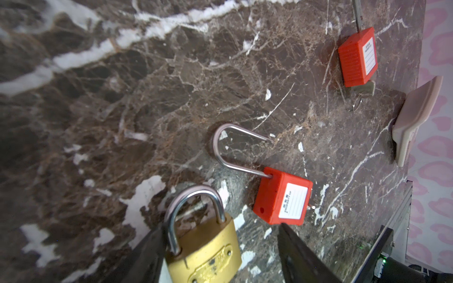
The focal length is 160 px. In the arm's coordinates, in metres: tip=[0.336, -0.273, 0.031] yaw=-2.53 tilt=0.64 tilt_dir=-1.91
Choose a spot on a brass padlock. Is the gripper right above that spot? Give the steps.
Brass padlock: pixel (205, 247)
Where the gripper would land: (202, 214)
Error right in the image ≈ -0.006 m
Error up in the image ≈ -0.009 m
Image right, in the arm's axes = (cos(yaw), sin(yaw)) = (cos(-2.53), sin(-2.53)) = (-0.819, -0.574)
Image up, in the arm's axes = (-sin(yaw), cos(yaw)) = (0.574, -0.819)
Move = error right × image right + error up × image up = -0.006 × (-0.819, -0.574) + (-0.009) × (0.574, -0.819) = (0.000, 0.011) m
Target = tip + move = (0.336, -0.273) + (0.000, 0.011) = (0.336, -0.262) m
Distance to move = √(0.000² + 0.011²) = 0.011 m
Lined up (within 0.02 m)? 0.011 < 0.02, so yes
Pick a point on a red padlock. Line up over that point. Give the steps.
Red padlock: pixel (283, 196)
Where the gripper would land: (202, 214)
Error right in the image ≈ 0.061 m
Error up in the image ≈ 0.006 m
Image right, in the arm's axes = (cos(yaw), sin(yaw)) = (cos(-2.53), sin(-2.53)) = (-0.819, -0.574)
Image up, in the arm's axes = (-sin(yaw), cos(yaw)) = (0.574, -0.819)
Move = error right × image right + error up × image up = 0.061 × (-0.819, -0.574) + 0.006 × (0.574, -0.819) = (-0.047, -0.040) m
Target = tip + move = (0.336, -0.273) + (-0.047, -0.040) = (0.289, -0.313) m
Distance to move = √((-0.047)² + (-0.040)²) = 0.062 m
Lined up before the move (within 0.02 m)? 0.062 ≥ 0.02, so no
